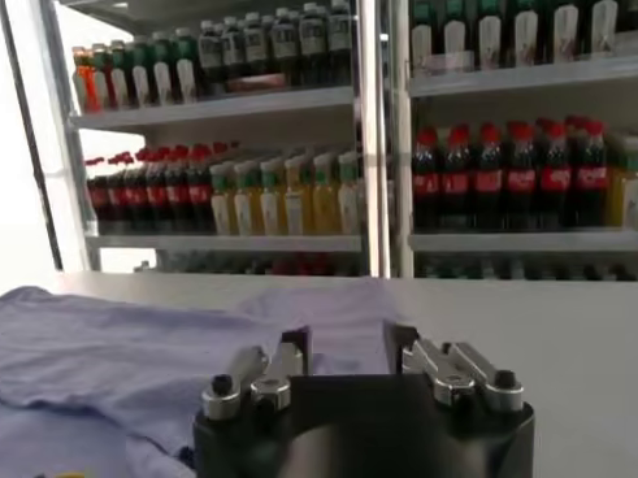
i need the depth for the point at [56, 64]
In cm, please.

202.9 cm

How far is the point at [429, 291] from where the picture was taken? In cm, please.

49.0 cm

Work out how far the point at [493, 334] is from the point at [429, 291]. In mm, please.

114 mm

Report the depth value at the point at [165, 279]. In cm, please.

62.0 cm

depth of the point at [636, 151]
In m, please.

0.853 m

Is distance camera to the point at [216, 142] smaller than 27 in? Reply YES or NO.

NO

